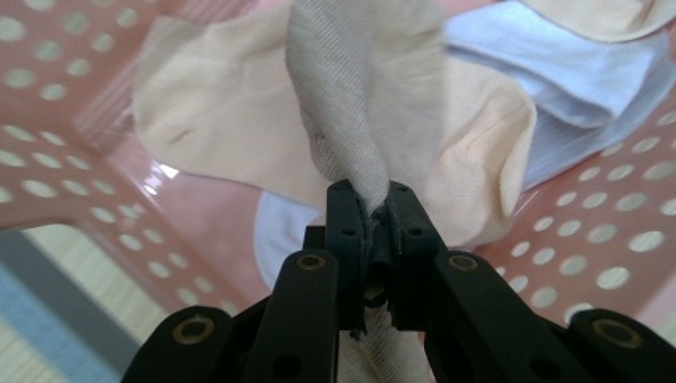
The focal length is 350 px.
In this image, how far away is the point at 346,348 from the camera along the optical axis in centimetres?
9.1

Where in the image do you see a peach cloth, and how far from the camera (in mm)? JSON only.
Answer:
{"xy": [216, 120], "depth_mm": 166}

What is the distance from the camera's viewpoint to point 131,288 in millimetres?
171

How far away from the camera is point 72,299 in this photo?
3.72 inches

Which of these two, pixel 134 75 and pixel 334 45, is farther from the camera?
pixel 134 75

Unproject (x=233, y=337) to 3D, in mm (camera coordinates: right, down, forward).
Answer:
(-18, 25, 60)

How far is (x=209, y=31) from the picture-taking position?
161 mm

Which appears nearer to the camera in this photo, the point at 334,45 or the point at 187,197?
the point at 334,45

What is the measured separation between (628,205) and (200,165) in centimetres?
17.6

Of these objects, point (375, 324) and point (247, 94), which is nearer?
point (375, 324)

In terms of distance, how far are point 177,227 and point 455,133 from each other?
0.447 ft

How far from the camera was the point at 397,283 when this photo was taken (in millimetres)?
81

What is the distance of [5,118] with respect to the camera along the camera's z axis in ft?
0.435

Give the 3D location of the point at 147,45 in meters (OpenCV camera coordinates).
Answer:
(-0.087, -0.067, 0.157)

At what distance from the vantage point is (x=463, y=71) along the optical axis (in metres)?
0.147

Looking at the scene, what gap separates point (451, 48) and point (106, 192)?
0.536ft

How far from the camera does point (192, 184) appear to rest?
0.169 meters

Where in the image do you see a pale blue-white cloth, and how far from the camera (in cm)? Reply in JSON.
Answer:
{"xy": [557, 72], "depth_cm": 14.0}

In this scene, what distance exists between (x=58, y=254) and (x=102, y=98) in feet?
0.265
